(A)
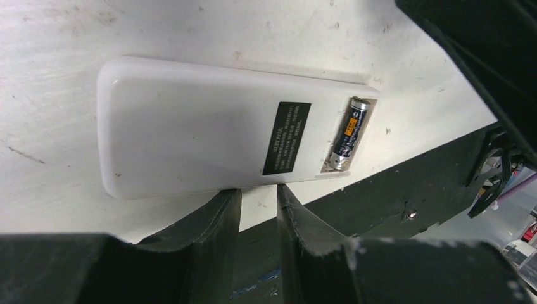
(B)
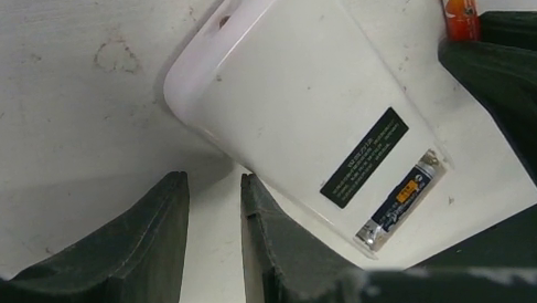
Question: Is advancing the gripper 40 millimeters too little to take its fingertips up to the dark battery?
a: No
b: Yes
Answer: a

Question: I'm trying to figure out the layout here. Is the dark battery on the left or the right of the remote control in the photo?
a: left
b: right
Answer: b

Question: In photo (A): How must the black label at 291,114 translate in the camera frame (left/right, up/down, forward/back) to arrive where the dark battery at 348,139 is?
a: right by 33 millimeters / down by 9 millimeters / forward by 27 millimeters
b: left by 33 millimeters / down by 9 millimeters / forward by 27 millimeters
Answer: a

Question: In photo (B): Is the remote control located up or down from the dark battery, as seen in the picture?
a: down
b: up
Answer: b

